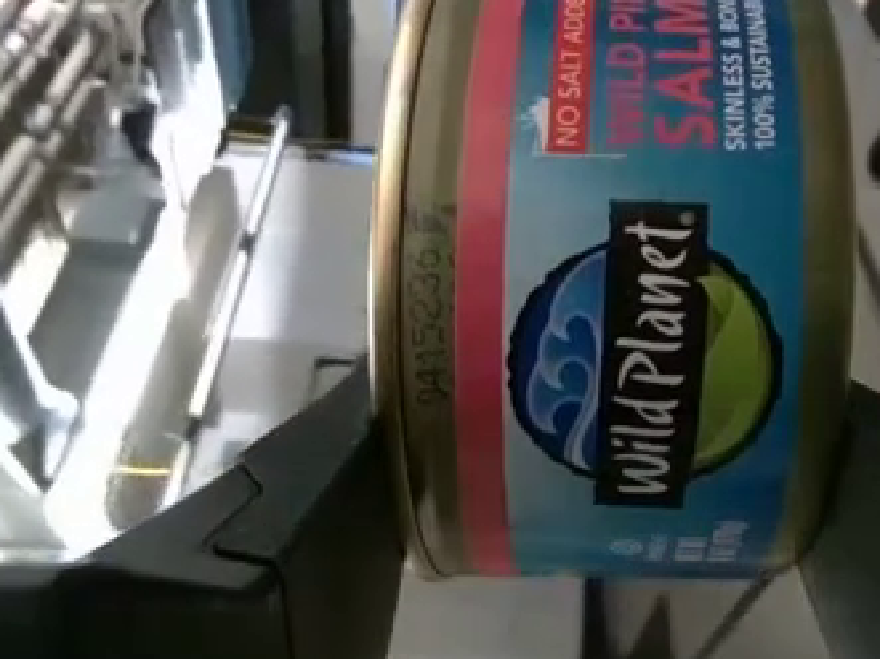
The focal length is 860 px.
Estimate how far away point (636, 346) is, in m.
0.080
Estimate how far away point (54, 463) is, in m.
3.032
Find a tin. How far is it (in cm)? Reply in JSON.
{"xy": [615, 224], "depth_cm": 8.0}
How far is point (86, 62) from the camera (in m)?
3.747
